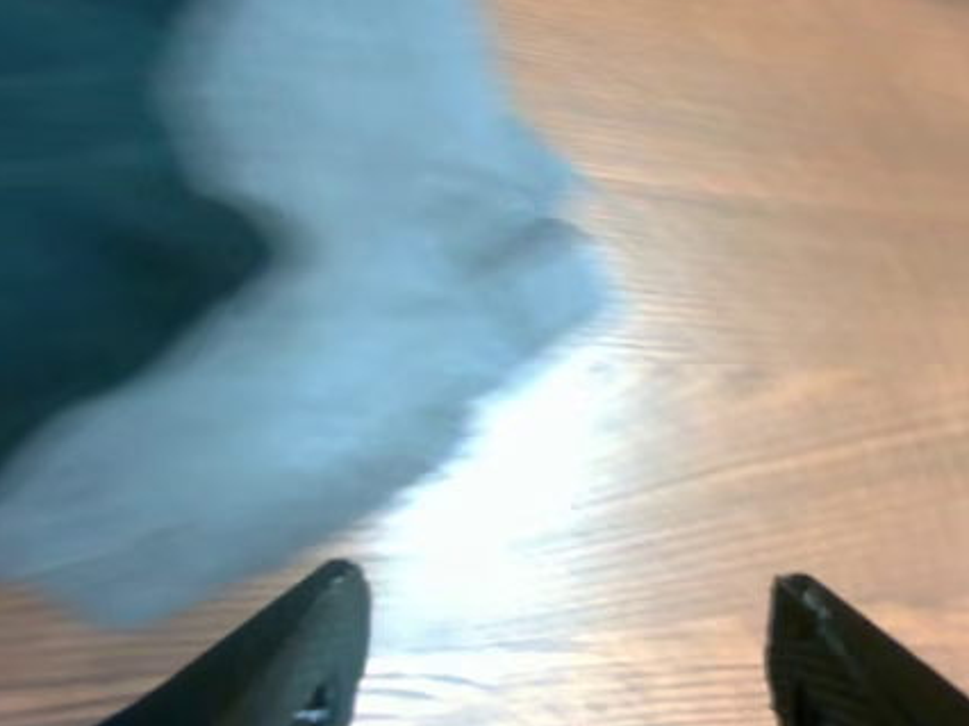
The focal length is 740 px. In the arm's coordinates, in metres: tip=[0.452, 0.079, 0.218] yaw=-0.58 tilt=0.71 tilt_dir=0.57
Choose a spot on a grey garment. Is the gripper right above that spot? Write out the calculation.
Grey garment: at (335, 99)
Going straight down, the gripper lands at: (388, 512)
Offset right in the image ≈ -0.033 m
Offset up in the image ≈ 0.128 m
Image right, in the arm's axes = (cos(yaw), sin(yaw)) = (cos(-0.58), sin(-0.58)) = (0.836, -0.548)
Image up, in the arm's axes = (-sin(yaw), cos(yaw)) = (0.548, 0.836)
Move = offset right × image right + offset up × image up = -0.033 × (0.836, -0.548) + 0.128 × (0.548, 0.836) = (0.043, 0.125) m
Target = tip + move = (0.452, 0.079) + (0.043, 0.125) = (0.495, 0.204) m
Distance to move = √(0.043² + 0.125²) = 0.132 m
Lined up (within 0.02 m)? 0.132 ≥ 0.02, so no
